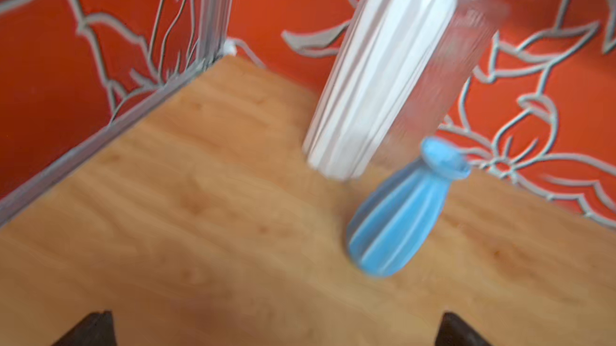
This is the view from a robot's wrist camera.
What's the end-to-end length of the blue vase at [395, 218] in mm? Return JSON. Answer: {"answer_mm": 124}
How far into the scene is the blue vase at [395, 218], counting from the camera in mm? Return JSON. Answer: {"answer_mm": 250}
